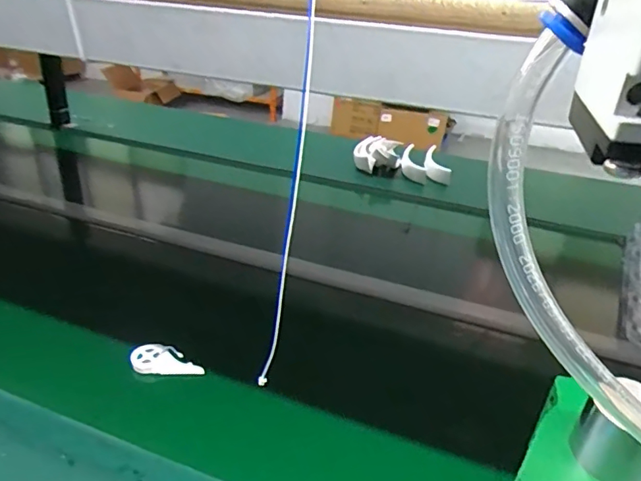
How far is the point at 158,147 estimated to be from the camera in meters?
1.476

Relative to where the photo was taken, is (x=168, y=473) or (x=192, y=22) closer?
(x=192, y=22)

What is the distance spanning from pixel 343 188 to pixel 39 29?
3.352 feet

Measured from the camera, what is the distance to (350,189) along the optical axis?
4.333ft

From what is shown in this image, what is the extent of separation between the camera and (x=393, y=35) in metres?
0.263

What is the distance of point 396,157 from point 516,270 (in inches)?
47.74

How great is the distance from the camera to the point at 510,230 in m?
0.128

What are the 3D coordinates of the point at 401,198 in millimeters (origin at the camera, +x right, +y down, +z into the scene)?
(202, -107, 1246)

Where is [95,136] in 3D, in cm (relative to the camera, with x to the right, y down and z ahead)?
(-72.5, -33.7, 154.1)

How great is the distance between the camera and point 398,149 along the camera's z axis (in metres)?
1.379

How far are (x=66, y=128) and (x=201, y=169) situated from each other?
55.2cm

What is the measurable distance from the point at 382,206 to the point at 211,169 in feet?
1.592

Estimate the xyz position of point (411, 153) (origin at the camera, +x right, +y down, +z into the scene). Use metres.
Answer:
(0.240, -0.232, 1.322)

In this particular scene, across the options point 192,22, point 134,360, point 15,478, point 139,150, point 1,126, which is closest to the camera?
point 192,22

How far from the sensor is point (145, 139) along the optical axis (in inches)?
62.27

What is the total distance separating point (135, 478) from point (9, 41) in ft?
1.359

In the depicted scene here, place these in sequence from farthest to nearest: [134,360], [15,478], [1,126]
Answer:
[1,126] → [134,360] → [15,478]

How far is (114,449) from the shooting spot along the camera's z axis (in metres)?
0.514

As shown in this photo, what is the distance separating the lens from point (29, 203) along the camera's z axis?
1.073m

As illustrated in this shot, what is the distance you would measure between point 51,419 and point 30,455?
4.9cm

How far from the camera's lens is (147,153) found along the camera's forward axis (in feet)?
4.926

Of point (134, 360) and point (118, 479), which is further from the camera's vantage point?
point (134, 360)

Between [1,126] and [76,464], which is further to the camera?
[1,126]
